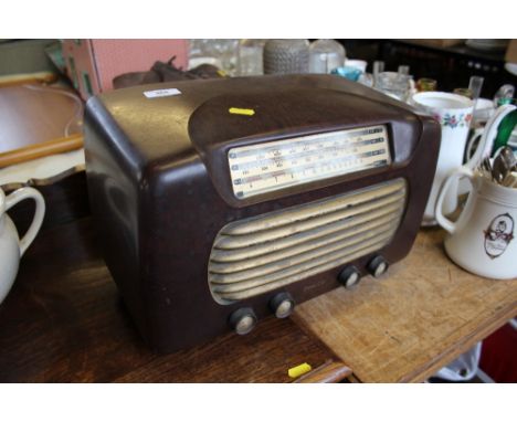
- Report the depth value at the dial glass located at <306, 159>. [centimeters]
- 76.7 centimeters
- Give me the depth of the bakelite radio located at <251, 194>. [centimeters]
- 73.6 centimeters
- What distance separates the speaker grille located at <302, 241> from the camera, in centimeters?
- 80.6 centimeters
